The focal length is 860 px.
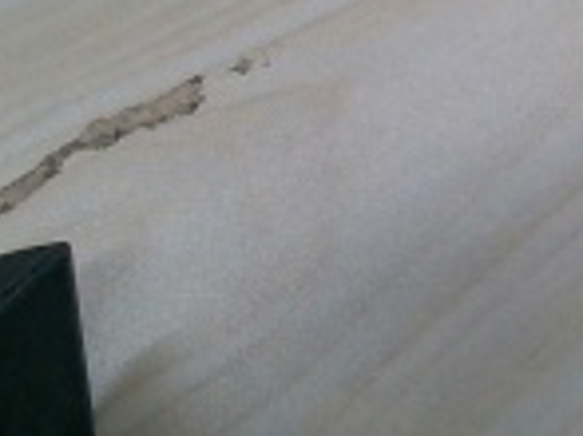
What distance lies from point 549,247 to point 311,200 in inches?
1.21

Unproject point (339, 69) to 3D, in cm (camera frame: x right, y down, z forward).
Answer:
(0.7, -2.1, 12.0)

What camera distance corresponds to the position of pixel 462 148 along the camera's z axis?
0.112 metres

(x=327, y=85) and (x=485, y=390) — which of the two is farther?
(x=327, y=85)

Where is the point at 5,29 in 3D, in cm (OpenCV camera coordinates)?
(-4.0, -2.7, 13.1)

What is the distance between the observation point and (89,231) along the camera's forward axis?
0.114 metres

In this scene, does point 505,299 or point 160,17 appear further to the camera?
point 160,17

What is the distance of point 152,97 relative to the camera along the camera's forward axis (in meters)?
0.122

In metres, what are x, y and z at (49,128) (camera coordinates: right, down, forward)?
(-0.032, -0.012, 0.122)

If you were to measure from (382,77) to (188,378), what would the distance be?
0.157 ft

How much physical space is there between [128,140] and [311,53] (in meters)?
0.027

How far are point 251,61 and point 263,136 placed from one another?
0.042 ft

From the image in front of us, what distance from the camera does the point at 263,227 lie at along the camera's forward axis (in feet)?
0.364

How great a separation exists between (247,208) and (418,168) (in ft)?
0.074

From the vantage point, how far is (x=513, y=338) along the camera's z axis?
99 millimetres

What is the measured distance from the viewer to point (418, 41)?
121 millimetres

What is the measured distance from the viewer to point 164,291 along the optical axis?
109 mm

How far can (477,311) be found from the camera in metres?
0.101

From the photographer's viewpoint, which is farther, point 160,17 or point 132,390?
point 160,17

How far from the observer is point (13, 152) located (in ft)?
0.398
